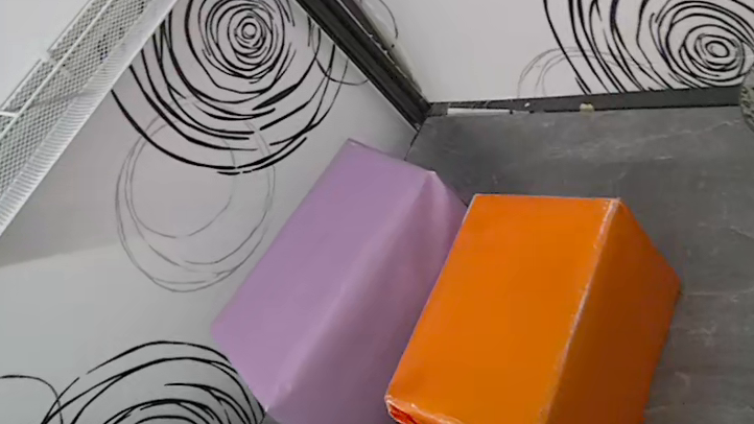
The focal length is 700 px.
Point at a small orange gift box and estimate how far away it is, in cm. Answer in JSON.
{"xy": [522, 379], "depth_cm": 45.6}
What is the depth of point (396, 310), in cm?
61.5
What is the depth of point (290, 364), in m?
0.585
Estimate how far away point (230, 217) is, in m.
0.840
